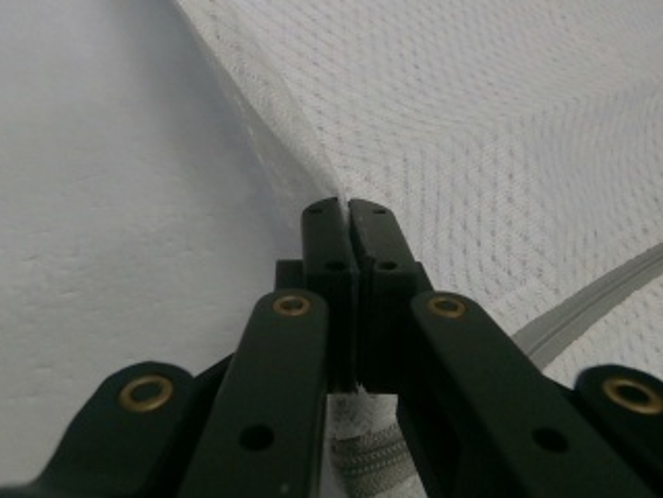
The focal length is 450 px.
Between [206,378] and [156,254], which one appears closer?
[206,378]

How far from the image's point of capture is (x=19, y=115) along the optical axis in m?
0.12

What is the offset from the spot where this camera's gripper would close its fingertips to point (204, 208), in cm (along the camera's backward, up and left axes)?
(-1.9, 0.7, 3.7)

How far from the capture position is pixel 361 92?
16.4 cm

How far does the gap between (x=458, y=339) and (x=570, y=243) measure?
4.82 inches

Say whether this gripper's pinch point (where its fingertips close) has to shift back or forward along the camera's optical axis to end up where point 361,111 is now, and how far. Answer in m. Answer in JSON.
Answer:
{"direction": "forward", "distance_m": 0.053}

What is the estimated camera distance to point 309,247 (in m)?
0.09

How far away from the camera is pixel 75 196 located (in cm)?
11.6

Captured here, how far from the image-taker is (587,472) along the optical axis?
0.05 meters

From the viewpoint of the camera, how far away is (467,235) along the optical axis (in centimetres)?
15.5

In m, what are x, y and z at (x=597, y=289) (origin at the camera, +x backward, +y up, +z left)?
(-0.165, -0.015, -0.096)

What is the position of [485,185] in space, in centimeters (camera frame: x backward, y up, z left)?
(-16.6, 2.3, -5.6)

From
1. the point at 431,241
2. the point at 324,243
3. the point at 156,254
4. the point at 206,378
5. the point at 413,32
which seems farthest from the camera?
the point at 413,32

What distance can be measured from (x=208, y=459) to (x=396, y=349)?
4.5 centimetres

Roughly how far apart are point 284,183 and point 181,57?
5.7 cm

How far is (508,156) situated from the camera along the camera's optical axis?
0.577ft

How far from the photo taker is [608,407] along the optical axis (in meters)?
0.06

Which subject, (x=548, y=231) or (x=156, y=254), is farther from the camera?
(x=548, y=231)

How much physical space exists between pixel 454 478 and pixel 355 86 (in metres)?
0.14

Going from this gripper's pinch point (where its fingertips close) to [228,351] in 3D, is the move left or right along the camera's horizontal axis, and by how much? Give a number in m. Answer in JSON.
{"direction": "left", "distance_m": 0.027}

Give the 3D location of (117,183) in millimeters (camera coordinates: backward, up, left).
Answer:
(-121, 18, 59)

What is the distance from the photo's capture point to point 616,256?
0.17 m

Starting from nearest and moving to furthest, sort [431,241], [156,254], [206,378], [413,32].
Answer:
[206,378] → [156,254] → [431,241] → [413,32]

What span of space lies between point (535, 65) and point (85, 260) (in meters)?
0.20

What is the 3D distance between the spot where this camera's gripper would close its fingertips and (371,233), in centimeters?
1.4

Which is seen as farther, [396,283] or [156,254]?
[156,254]
